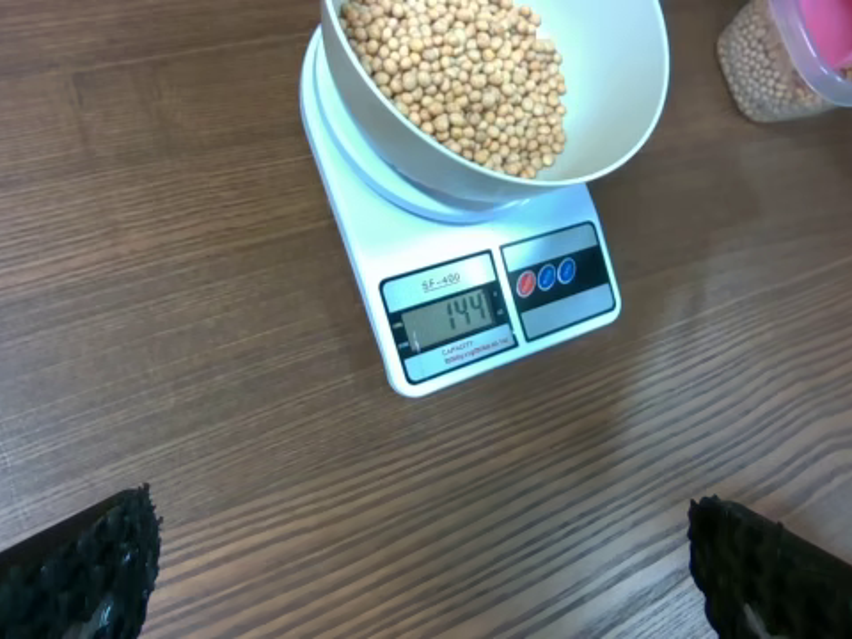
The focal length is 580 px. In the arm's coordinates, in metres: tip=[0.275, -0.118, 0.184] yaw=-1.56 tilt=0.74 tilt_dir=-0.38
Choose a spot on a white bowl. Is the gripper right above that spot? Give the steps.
White bowl: pixel (607, 34)
Spot straight below the gripper: (302, 472)
Error right in the image ≈ 0.135 m
Error up in the image ≈ 0.224 m
Image right, in the arm's axes = (cos(yaw), sin(yaw)) = (cos(-1.56), sin(-1.56)) = (0.011, -1.000)
Image up, in the arm's axes = (-sin(yaw), cos(yaw)) = (1.000, 0.011)
Move = error right × image right + error up × image up = 0.135 × (0.011, -1.000) + 0.224 × (1.000, 0.011) = (0.225, -0.133) m
New position = tip + move = (0.275, -0.118) + (0.225, -0.133) = (0.500, -0.251) m
Length of the move = √(0.225² + (-0.133)²) = 0.261 m
Lined up (within 0.02 m)? 0.261 ≥ 0.02, so no
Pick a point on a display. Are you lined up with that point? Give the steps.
Display: pixel (458, 316)
Spot straight below the gripper: (302, 472)
Error right in the image ≈ 0.075 m
Error up in the image ≈ 0.080 m
Image right, in the arm's axes = (cos(yaw), sin(yaw)) = (cos(-1.56), sin(-1.56)) = (0.011, -1.000)
Image up, in the arm's axes = (-sin(yaw), cos(yaw)) = (1.000, 0.011)
Move = error right × image right + error up × image up = 0.075 × (0.011, -1.000) + 0.080 × (1.000, 0.011) = (0.081, -0.074) m
New position = tip + move = (0.275, -0.118) + (0.081, -0.074) = (0.356, -0.192) m
Length of the move = √(0.081² + (-0.074)²) = 0.110 m
Lined up (within 0.02 m)? 0.110 ≥ 0.02, so no
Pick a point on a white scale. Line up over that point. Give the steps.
White scale: pixel (490, 290)
Spot straight below the gripper: (302, 472)
Error right in the image ≈ 0.092 m
Error up in the image ≈ 0.096 m
Image right, in the arm's axes = (cos(yaw), sin(yaw)) = (cos(-1.56), sin(-1.56)) = (0.011, -1.000)
Image up, in the arm's axes = (-sin(yaw), cos(yaw)) = (1.000, 0.011)
Move = error right × image right + error up × image up = 0.092 × (0.011, -1.000) + 0.096 × (1.000, 0.011) = (0.097, -0.091) m
New position = tip + move = (0.275, -0.118) + (0.097, -0.091) = (0.372, -0.209) m
Length of the move = √(0.097² + (-0.091)²) = 0.133 m
Already lined up (within 0.02 m)? 0.133 ≥ 0.02, so no
